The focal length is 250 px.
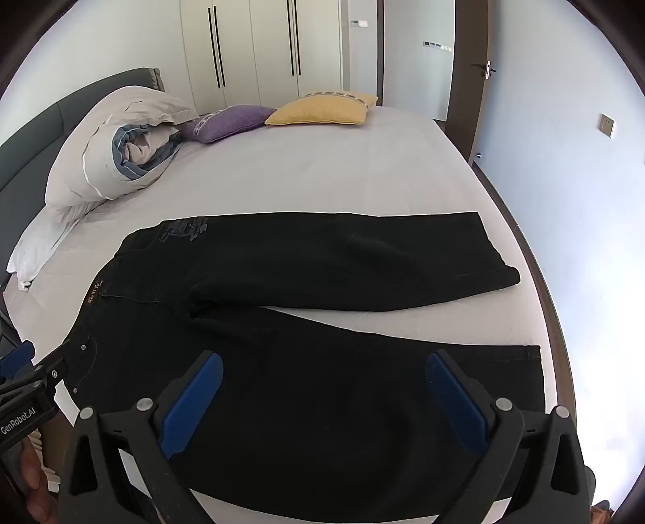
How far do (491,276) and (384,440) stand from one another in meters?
0.289

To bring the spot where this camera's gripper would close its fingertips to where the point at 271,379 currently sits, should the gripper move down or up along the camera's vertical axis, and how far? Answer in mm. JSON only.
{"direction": "down", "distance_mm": 72}

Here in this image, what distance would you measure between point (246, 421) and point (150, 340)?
0.603 feet

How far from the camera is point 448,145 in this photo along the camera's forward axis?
2.413 feet

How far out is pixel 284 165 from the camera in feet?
2.026

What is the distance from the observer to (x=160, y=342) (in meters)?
0.275

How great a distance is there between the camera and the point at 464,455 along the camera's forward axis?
0.181 metres

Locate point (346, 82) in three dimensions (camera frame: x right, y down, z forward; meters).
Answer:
(0.217, -1.895, 1.850)

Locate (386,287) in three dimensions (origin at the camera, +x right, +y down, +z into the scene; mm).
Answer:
(80, 13, 315)

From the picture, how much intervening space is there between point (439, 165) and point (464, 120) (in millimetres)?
1917

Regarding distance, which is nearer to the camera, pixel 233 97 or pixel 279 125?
pixel 279 125

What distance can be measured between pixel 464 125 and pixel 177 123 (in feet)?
7.672

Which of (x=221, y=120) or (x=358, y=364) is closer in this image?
(x=358, y=364)

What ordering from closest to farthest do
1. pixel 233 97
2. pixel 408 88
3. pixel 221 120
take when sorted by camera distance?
1. pixel 221 120
2. pixel 233 97
3. pixel 408 88

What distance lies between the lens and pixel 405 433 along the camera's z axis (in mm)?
209

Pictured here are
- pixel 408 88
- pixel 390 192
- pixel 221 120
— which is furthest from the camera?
pixel 408 88

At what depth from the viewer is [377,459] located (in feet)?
0.632

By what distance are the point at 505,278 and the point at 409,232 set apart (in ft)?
0.601

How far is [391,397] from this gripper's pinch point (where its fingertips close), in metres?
0.156

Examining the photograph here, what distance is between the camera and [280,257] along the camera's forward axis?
1.122 ft

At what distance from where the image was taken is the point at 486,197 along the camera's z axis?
500 millimetres

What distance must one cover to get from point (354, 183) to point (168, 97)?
3.542ft

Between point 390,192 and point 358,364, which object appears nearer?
point 358,364

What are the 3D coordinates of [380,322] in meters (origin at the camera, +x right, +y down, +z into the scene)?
(0.070, 0.056, 0.302)

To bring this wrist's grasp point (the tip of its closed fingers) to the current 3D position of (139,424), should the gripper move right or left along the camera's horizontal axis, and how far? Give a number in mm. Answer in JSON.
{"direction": "left", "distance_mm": 58}

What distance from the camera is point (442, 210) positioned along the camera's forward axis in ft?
1.488

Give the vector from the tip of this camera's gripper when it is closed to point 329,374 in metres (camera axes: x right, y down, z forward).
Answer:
(0.004, 0.064, 0.115)
